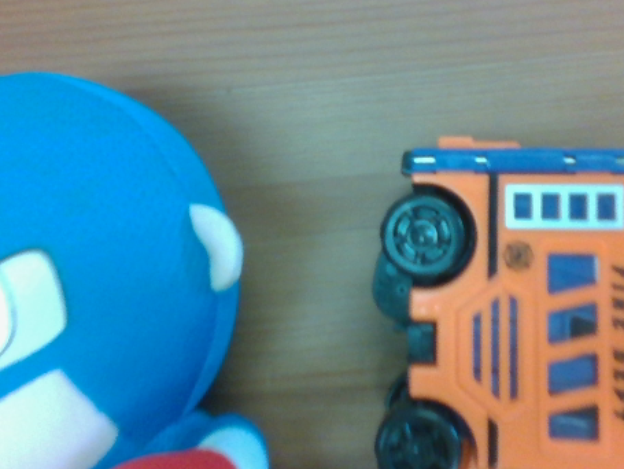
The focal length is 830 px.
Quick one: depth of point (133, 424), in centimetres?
16.5cm
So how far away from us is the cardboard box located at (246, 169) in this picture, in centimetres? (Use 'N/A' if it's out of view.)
N/A
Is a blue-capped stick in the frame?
No
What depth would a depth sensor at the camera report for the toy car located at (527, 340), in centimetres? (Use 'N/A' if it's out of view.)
16.5cm
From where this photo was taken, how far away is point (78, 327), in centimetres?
15.8cm
